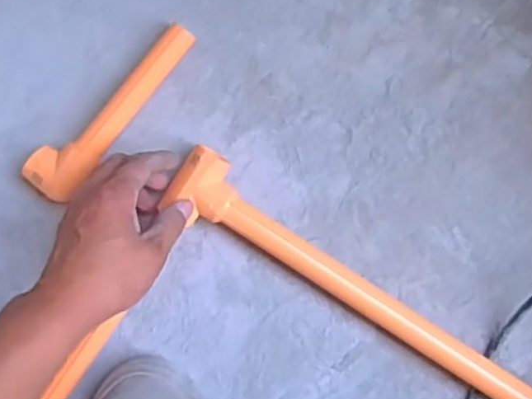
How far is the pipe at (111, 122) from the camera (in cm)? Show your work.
Edges: (177, 24), (37, 191)
True span ≈ 19.3 cm
Apparent span = √((177 - 37)² + (191 - 24)²) = 218 px
Focal length ≈ 650 px
Depth = focal length · true span / apparent span = 650 · 19.3 / 218 = 57.5 cm
